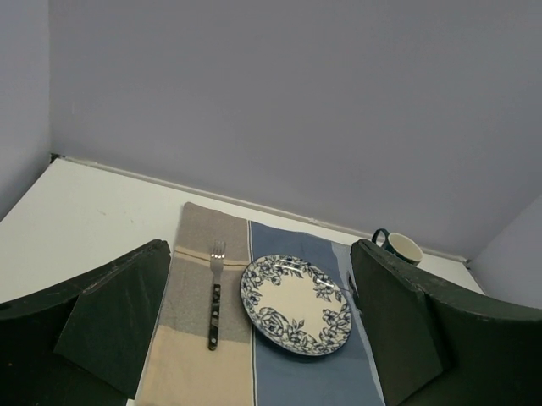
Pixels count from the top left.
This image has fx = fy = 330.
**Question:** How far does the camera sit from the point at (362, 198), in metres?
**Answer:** Close to 0.84m.

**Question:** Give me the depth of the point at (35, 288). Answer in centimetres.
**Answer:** It's roughly 45cm from the lens.

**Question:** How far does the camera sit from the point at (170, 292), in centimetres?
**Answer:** 52cm.

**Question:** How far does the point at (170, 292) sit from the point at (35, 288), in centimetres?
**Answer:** I'd say 18cm.

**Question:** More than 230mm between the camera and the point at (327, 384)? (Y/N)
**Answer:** Y

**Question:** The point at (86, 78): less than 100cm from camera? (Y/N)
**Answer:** Y

